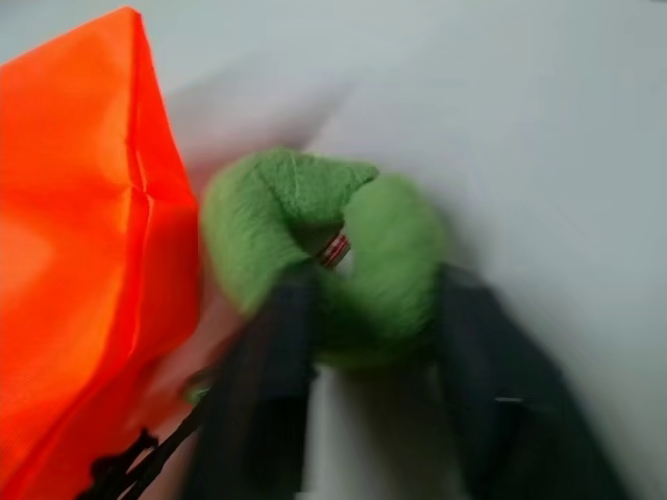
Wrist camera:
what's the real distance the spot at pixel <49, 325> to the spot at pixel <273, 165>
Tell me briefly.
Straight line: 63 millimetres.
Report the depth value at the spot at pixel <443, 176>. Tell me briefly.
Roughly 122 millimetres.
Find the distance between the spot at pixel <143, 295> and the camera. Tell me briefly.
Close to 91 millimetres.
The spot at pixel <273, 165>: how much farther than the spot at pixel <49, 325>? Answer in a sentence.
My estimate is 22 millimetres.
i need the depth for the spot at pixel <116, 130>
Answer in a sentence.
It's about 106 millimetres away.
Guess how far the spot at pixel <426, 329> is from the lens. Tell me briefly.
Estimated at 83 millimetres.
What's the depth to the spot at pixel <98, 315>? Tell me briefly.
85 millimetres or so.
